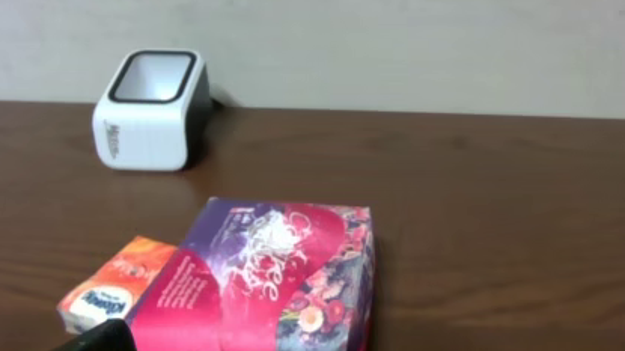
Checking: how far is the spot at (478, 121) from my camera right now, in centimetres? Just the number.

56

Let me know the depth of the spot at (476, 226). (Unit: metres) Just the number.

0.38

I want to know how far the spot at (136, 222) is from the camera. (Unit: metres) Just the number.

0.42

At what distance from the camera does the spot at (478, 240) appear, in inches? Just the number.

15

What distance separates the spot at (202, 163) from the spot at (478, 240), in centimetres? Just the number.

28

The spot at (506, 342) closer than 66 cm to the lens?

Yes

